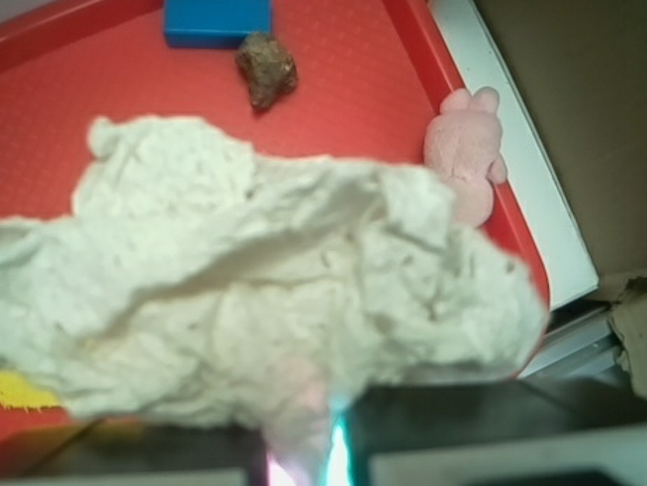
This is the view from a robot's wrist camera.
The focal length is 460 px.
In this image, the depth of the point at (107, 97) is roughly 276 mm.
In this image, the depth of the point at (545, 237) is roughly 307 mm.
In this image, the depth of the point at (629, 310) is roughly 300 mm.
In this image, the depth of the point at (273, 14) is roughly 296 mm.
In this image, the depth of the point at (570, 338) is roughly 303 mm.
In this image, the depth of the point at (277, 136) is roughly 287 mm.
